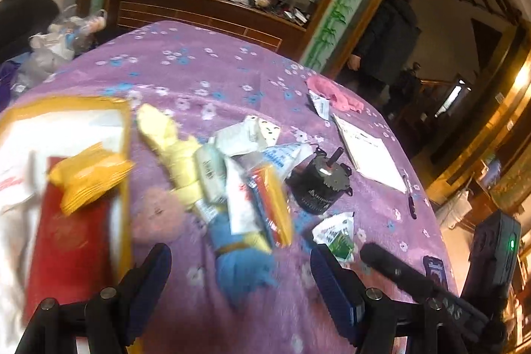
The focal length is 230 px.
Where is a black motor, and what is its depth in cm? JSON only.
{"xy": [315, 183], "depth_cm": 26.7}
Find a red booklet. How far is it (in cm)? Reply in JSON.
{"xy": [67, 243], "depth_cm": 13.8}
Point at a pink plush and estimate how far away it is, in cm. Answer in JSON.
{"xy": [157, 210], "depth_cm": 19.1}
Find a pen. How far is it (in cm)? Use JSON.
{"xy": [409, 194], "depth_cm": 43.9}
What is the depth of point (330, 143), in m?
0.39
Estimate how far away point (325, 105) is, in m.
0.52
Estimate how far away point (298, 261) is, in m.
0.24
